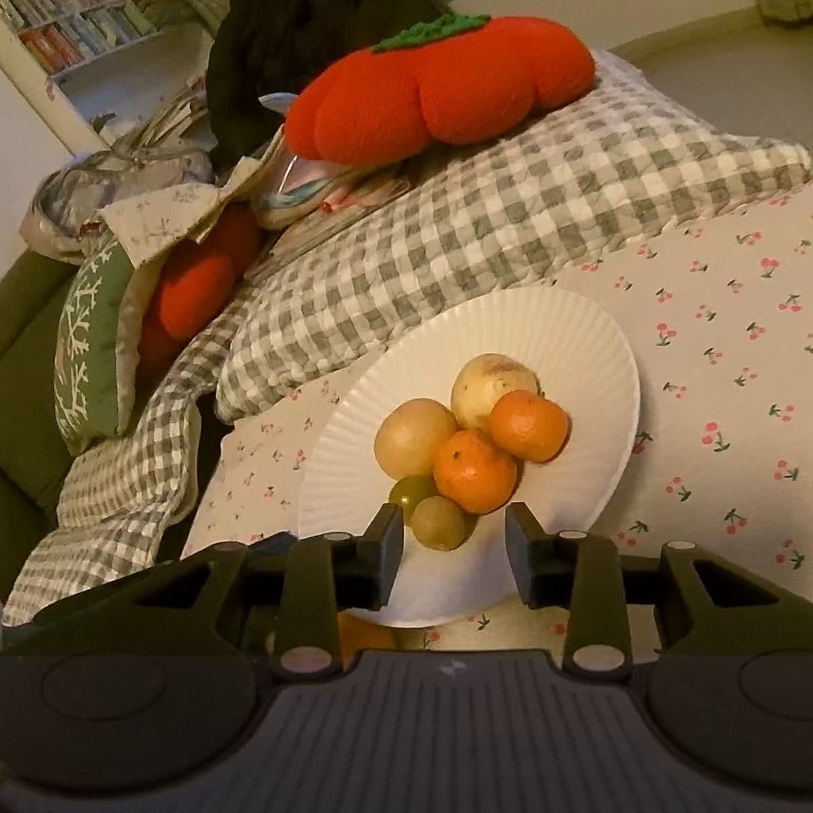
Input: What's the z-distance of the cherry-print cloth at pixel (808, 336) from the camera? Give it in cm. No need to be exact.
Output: Depth: 21 centimetres.
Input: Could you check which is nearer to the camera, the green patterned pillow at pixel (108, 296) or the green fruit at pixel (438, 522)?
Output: Should be the green fruit.
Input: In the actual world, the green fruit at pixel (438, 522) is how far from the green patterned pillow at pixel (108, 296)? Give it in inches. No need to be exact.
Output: 22 inches
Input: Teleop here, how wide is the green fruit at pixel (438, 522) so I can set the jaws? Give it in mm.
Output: My estimate is 27 millimetres.
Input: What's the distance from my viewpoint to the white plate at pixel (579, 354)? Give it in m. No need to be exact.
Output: Roughly 0.25 metres from the viewpoint.
